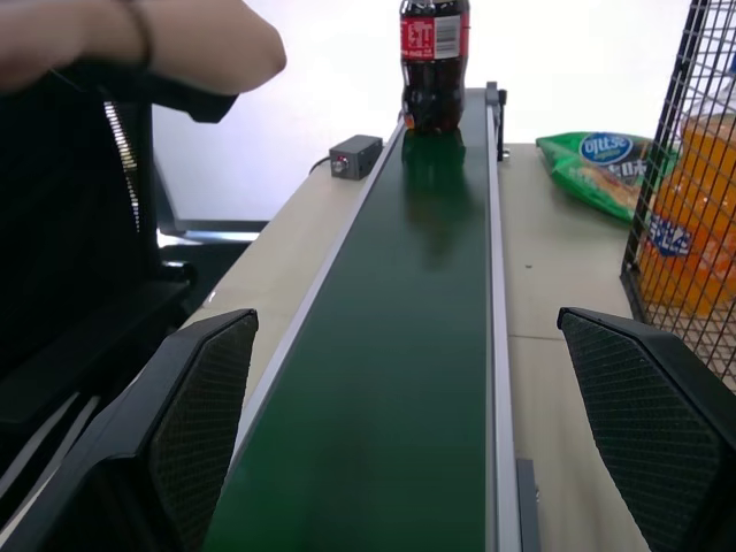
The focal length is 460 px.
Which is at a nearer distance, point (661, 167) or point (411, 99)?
point (661, 167)

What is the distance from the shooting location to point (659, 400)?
0.068 meters

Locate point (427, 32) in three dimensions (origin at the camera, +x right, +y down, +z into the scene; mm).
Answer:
(53, -213, 389)

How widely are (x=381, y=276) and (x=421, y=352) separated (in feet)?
0.197

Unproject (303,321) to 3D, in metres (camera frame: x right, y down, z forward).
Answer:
(-0.029, 0.020, 0.208)

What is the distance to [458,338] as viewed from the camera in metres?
0.192

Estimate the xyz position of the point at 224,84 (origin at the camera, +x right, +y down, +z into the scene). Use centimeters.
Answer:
(-12.9, -17.7, 41.1)

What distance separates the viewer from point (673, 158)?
10.46 inches

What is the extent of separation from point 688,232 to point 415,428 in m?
0.219

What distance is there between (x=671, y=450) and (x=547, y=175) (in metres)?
0.476

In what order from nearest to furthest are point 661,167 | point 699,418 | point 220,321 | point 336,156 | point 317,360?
1. point 699,418
2. point 220,321
3. point 317,360
4. point 661,167
5. point 336,156

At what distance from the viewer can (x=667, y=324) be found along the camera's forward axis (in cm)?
28.9

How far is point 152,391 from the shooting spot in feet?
0.212

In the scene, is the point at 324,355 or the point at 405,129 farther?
the point at 405,129

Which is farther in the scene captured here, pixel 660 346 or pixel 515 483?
pixel 515 483

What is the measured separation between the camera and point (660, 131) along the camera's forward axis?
0.272 m

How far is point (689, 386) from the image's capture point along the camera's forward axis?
0.065 metres

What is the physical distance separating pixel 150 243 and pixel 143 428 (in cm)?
69.8

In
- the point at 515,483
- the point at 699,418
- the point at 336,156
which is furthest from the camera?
the point at 336,156

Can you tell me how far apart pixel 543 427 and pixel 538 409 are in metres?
0.011

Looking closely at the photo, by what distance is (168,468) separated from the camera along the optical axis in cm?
6.0

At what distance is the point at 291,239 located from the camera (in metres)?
0.440

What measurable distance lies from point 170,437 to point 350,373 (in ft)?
0.401
